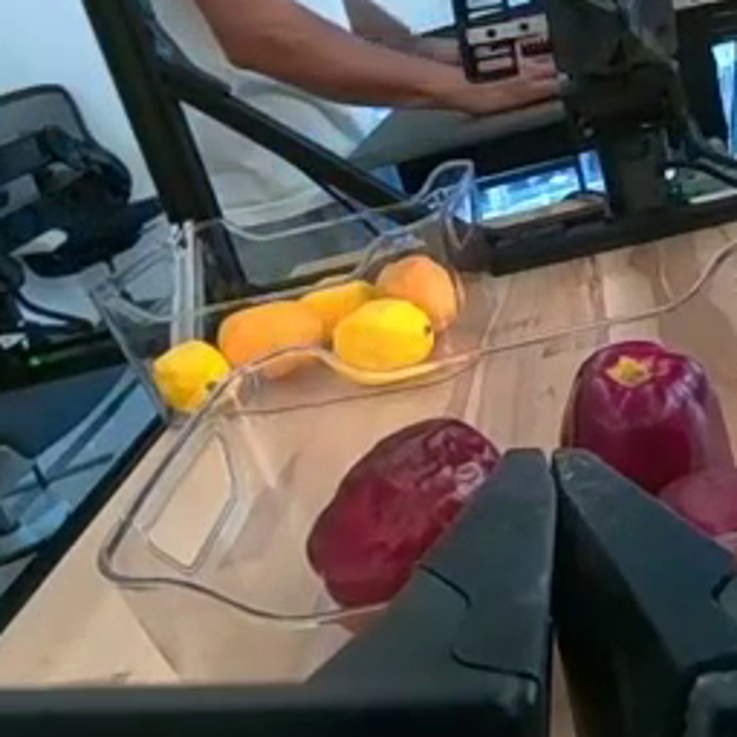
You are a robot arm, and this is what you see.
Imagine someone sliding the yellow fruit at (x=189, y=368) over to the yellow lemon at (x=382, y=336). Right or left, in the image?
right
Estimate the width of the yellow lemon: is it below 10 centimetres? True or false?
True.
